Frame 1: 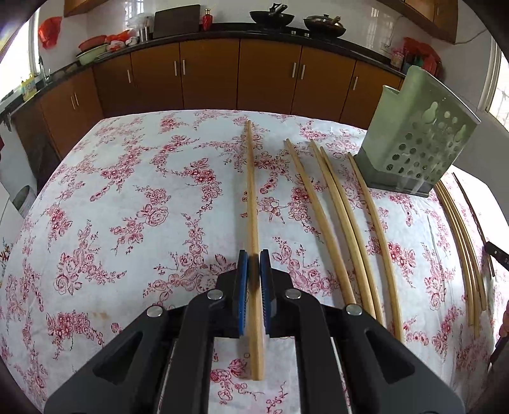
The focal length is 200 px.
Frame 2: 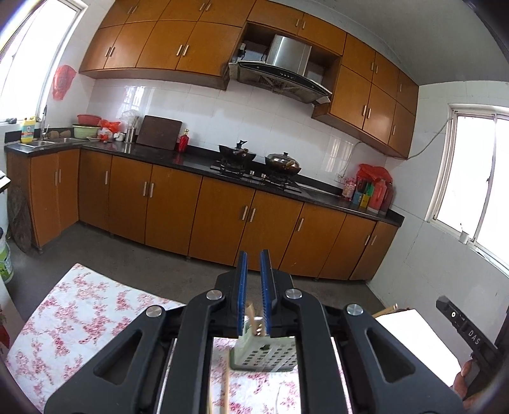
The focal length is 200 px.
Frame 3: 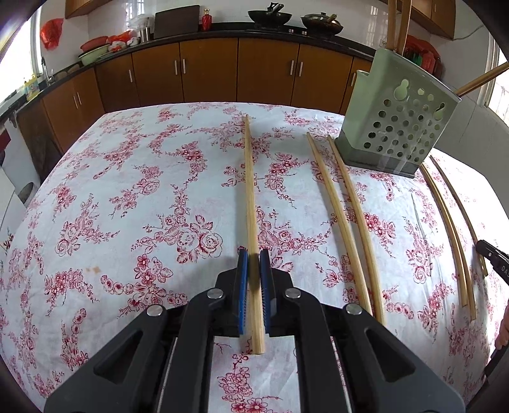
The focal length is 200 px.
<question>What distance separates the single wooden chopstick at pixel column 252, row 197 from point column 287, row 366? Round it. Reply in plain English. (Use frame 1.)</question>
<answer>Roughly 13 cm in a straight line.</answer>
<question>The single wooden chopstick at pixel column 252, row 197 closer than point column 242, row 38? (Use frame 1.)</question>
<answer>Yes</answer>
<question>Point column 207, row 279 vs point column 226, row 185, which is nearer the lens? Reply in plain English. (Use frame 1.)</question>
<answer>Going with point column 207, row 279.</answer>
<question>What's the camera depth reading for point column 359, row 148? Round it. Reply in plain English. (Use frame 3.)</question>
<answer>I'd estimate 19 cm.</answer>
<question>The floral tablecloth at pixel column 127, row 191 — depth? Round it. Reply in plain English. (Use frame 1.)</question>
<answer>16 cm.</answer>
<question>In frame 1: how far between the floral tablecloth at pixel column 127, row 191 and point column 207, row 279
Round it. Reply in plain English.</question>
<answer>They're about 12 cm apart.</answer>
